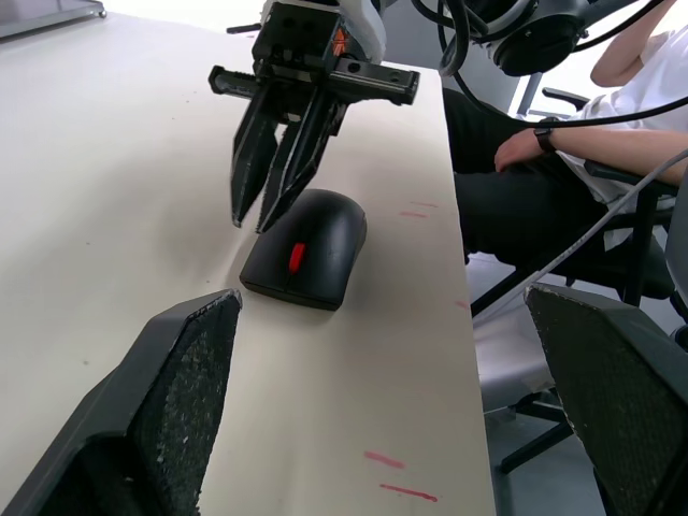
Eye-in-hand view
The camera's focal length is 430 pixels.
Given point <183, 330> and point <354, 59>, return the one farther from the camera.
Point <354, 59> sits farther back.

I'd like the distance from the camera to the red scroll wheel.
Around 22.8 centimeters.

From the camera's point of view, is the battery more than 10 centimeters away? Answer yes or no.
I can't answer that: there isn't a battery in the photo.

